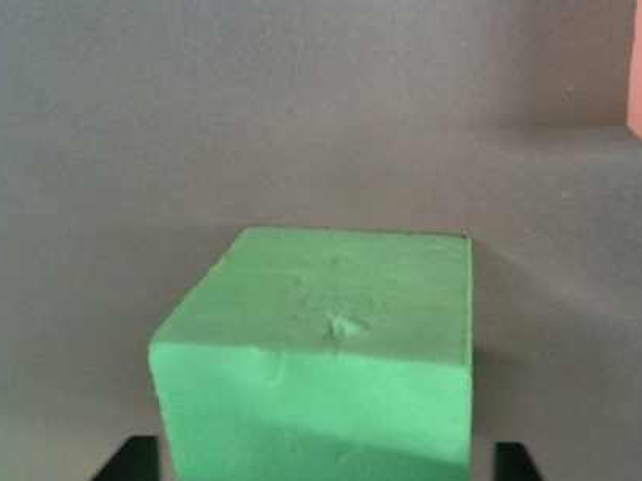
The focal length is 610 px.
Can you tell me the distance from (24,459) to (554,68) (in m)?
0.209

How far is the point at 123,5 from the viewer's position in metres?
0.150

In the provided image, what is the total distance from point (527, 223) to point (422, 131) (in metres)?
0.035

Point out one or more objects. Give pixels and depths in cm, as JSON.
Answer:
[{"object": "green cube", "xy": [329, 395], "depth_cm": 10.7}]

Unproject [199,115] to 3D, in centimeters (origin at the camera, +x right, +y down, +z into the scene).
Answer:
(-3.0, -3.1, 15.6)

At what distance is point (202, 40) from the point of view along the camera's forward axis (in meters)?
0.149

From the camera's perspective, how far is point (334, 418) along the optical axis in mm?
109

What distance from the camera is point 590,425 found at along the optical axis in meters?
0.166

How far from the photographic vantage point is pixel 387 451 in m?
0.109

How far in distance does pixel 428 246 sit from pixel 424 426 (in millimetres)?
53

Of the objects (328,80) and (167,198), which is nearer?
(328,80)

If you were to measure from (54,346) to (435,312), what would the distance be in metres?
0.131

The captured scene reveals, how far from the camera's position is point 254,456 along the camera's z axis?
0.380 feet

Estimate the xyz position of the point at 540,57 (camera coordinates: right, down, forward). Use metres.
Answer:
(0.049, -0.041, 0.134)

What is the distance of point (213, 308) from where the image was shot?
122mm

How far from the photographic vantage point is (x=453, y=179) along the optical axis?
148mm

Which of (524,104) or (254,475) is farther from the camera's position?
(524,104)

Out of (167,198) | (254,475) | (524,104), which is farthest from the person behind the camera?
(167,198)
